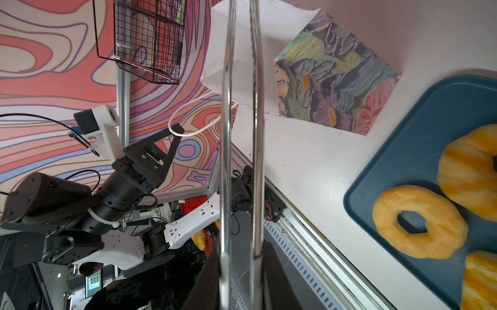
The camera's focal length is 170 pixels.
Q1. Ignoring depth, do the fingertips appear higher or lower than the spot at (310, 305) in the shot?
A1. higher

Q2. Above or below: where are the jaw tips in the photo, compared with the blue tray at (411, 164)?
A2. below

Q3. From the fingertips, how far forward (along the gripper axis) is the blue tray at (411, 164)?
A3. 19.6 centimetres

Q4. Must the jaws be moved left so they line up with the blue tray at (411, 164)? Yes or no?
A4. no

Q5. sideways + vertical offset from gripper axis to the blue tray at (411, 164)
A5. right: 28.7 centimetres / down: 5.6 centimetres

